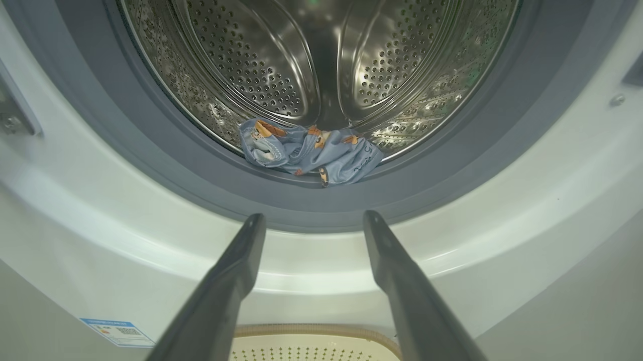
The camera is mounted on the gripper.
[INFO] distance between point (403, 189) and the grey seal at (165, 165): 0.18 m.
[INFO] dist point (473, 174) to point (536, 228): 0.08 m.
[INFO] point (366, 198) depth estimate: 0.21 m.
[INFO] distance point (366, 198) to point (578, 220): 0.17 m.
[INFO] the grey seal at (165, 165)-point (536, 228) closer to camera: The grey seal at (165, 165).
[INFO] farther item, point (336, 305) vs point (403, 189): Point (336, 305).
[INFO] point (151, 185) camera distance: 0.17 m.
